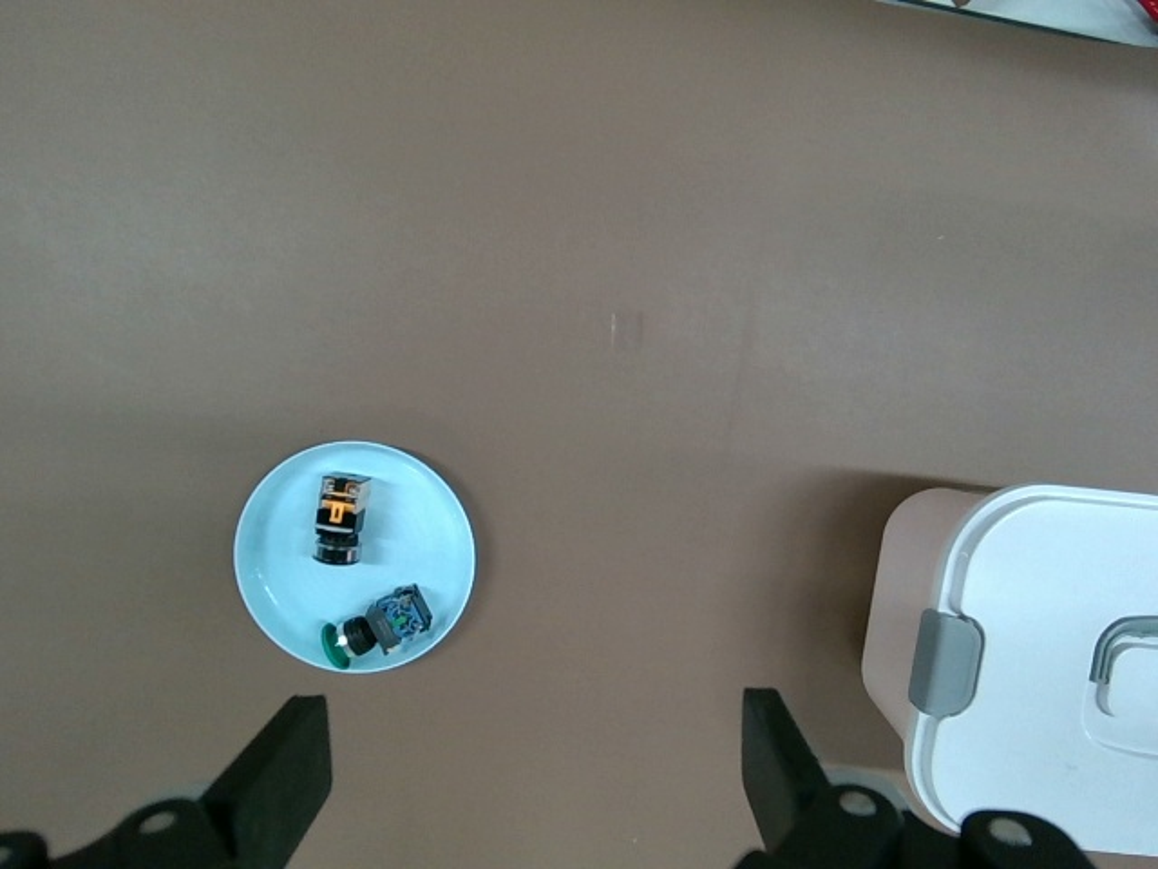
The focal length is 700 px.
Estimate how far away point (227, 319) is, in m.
0.535
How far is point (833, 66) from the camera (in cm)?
53.8
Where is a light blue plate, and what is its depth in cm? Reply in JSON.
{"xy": [417, 534], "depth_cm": 55.8}
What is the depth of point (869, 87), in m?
0.541
